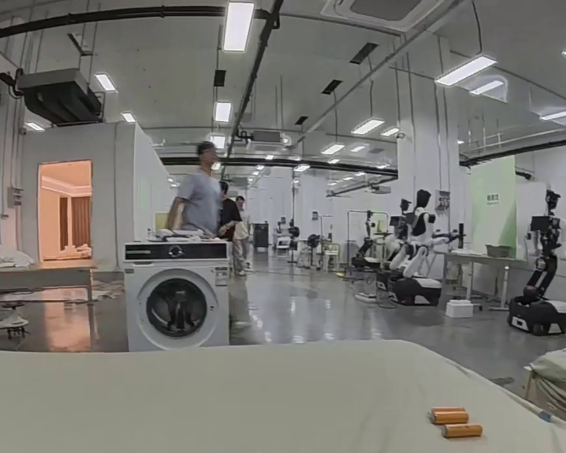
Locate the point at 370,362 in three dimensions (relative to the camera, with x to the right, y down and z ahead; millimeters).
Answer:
(232, 343, 888)

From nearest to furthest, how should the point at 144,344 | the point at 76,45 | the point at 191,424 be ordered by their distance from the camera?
the point at 191,424, the point at 144,344, the point at 76,45

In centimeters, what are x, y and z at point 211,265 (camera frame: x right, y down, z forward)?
(-39.6, 21.0, 201.4)

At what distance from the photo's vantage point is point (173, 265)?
1961mm

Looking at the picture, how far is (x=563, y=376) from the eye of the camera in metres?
1.074

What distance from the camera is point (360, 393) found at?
0.687 meters

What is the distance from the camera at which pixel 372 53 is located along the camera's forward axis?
8.223 m

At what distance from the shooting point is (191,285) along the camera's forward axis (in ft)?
6.732

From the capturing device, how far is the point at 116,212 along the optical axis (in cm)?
649.6

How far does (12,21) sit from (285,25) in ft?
17.393

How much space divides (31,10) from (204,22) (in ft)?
11.007

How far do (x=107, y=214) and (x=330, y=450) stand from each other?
6895 mm

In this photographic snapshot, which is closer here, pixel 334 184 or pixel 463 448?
pixel 463 448

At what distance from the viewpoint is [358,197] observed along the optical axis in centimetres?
825.0

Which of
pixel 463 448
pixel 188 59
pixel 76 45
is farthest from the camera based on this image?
pixel 188 59

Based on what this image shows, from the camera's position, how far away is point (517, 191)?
4788 mm

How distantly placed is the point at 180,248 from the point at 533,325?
3537 millimetres

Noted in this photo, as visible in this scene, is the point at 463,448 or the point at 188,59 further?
the point at 188,59

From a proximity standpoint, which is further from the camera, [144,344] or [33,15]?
[33,15]

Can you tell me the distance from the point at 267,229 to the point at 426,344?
554.1 cm

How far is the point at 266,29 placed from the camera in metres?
4.571

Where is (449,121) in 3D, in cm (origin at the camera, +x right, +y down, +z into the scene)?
(344.1, -229.2, 712.2)

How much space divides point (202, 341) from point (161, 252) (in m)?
0.561
